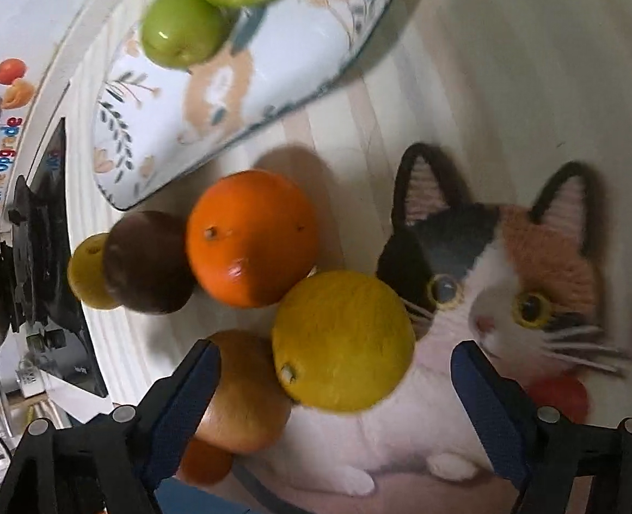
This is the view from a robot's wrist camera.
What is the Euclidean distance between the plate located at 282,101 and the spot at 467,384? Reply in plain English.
Straight line: 0.137 m.
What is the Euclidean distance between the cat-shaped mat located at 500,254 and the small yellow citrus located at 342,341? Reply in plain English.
Straight line: 0.073 m.
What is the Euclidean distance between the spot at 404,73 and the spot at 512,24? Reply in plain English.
Straight line: 0.057 m.
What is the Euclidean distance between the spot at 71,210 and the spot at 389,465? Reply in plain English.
Straight line: 0.443 m.
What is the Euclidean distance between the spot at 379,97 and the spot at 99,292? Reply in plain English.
Straight line: 0.229 m.
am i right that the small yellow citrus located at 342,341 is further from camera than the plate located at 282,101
No
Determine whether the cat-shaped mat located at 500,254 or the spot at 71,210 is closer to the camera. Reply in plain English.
The cat-shaped mat located at 500,254 is closer to the camera.
